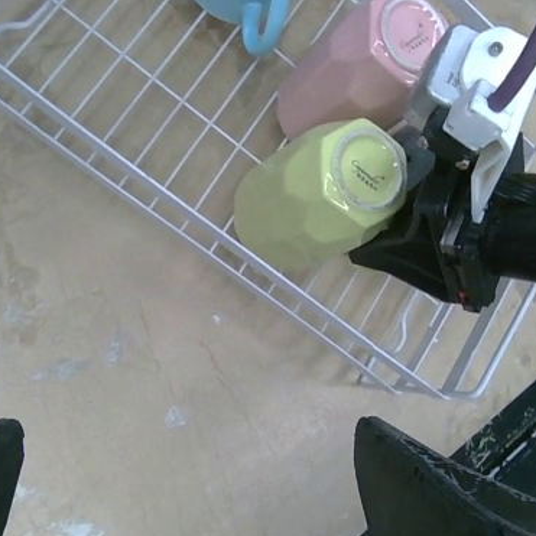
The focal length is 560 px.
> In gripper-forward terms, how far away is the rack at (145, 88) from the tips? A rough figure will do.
36 centimeters
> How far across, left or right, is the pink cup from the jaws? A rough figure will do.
right by 10 centimeters
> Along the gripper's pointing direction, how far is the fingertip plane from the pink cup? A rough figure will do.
27 centimeters
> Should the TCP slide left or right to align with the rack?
left
